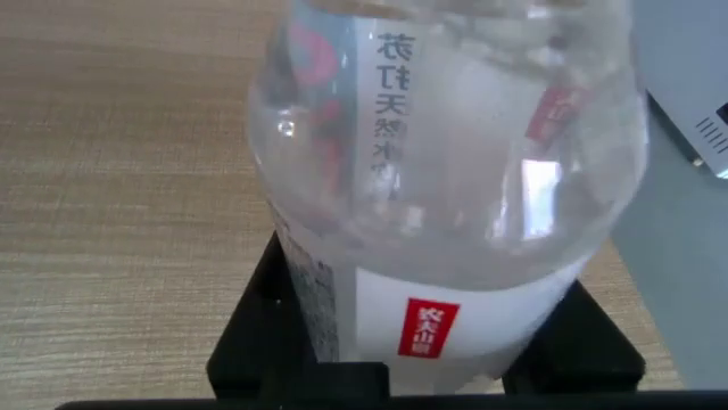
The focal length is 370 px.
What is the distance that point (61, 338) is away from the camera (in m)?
0.153

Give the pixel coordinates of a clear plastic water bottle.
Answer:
(455, 171)

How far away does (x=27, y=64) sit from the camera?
0.221 m

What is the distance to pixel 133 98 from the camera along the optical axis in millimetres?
224

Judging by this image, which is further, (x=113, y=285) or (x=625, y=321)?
(x=625, y=321)

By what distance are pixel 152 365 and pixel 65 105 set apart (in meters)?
0.159

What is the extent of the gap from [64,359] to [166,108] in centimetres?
14.2

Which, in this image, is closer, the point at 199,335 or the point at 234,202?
the point at 199,335

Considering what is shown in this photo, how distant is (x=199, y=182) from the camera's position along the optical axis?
8.01 inches

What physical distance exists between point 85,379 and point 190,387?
0.131 ft

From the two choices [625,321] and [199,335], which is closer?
[199,335]

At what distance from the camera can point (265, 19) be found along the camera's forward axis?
0.954 ft

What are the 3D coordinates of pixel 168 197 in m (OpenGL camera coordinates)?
(-0.102, 0.003, -0.195)

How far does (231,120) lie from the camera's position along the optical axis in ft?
0.756

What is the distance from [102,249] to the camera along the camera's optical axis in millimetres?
174

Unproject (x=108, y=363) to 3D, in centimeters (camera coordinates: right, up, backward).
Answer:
(-10.4, -6.6, -15.1)

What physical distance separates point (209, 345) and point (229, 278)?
0.031 metres

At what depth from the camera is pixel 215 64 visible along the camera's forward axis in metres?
0.253
